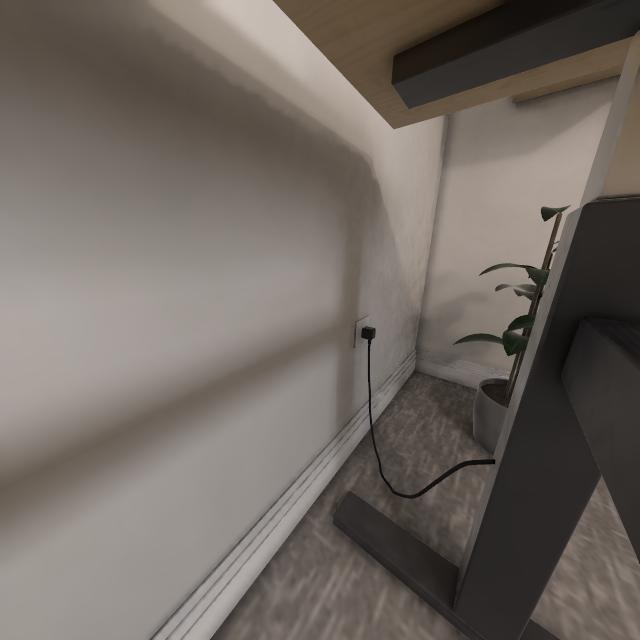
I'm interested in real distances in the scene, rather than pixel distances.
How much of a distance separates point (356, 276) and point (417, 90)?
0.305m

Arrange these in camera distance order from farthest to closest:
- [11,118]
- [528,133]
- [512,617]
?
[528,133] > [512,617] > [11,118]

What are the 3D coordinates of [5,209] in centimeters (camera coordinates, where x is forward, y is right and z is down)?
(14.5, -19.6, -6.9)

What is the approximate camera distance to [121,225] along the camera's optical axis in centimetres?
18.9

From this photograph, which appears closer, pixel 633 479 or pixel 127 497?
pixel 633 479

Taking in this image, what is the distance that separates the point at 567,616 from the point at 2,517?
0.742 metres

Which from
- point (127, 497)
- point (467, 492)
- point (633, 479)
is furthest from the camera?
point (467, 492)

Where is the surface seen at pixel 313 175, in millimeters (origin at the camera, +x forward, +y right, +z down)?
(351, -10, -219)

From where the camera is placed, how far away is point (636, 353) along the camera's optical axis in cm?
12.7

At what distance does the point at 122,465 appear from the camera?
0.223 meters

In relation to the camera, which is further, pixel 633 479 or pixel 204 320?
pixel 204 320

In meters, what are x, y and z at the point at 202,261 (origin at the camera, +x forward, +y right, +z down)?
(0.246, -0.124, -0.062)

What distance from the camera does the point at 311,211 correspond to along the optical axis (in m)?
0.363

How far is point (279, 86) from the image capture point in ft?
0.911

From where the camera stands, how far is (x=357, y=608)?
0.380 metres

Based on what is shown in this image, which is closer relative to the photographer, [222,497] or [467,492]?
[222,497]

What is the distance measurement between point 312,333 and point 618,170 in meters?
0.373

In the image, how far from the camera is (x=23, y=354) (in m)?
0.162

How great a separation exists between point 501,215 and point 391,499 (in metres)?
0.951

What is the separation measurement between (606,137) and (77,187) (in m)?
0.417

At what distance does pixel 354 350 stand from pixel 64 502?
19.55 inches

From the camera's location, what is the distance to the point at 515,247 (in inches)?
31.75

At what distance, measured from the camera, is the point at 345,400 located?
1.959ft
